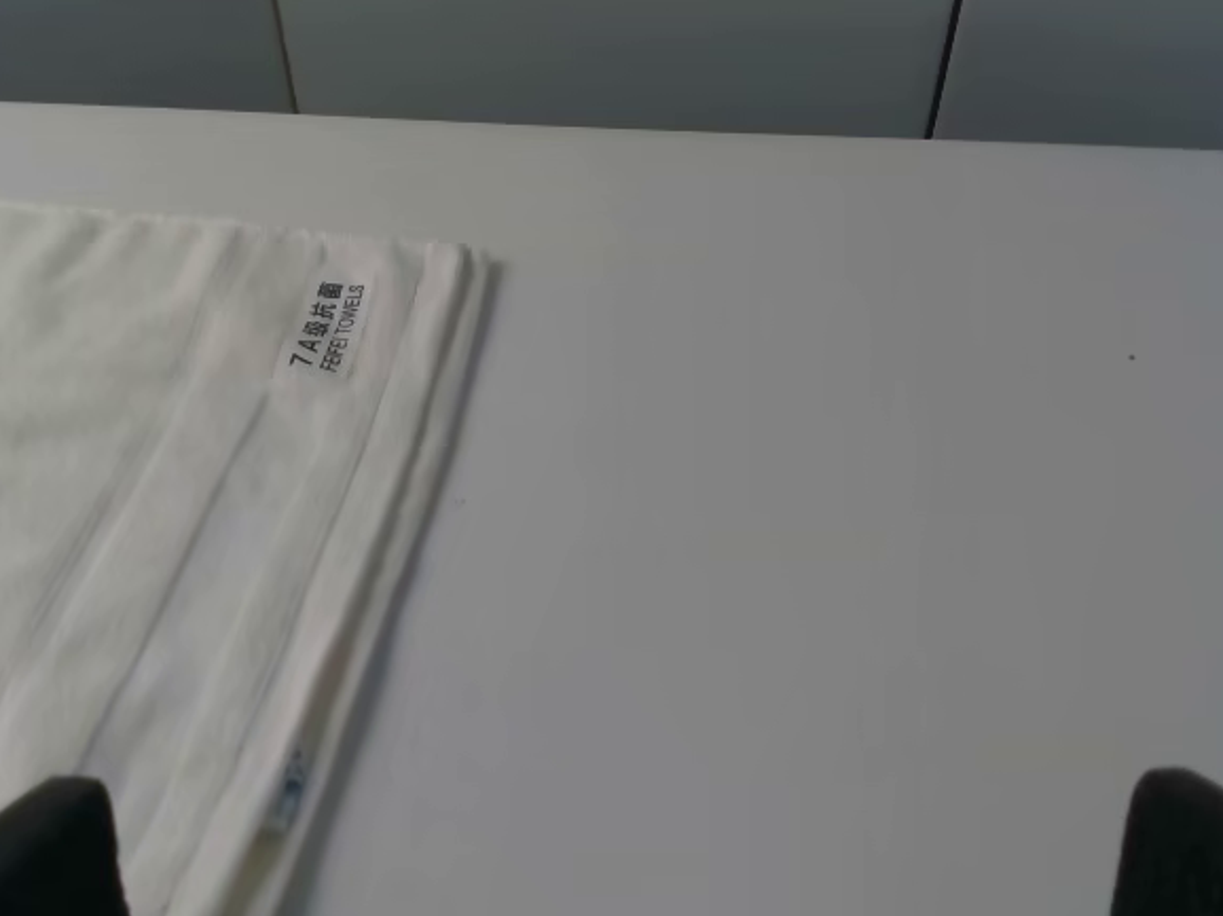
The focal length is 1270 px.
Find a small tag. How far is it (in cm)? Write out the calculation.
Position in the image: (322, 343)
Edges: (294, 320), (358, 335)
Apparent size = √((358 - 294)² + (335 - 320)²) = 66 px
Physical size ≈ 3.0 cm
Depth = focal length · physical size / apparent size = 1270 · 3.0 / 66 = 57.7 cm
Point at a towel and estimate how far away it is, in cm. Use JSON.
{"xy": [176, 426], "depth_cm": 51.9}
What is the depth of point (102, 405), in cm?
52.6
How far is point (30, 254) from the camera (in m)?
0.592
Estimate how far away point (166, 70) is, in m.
0.737
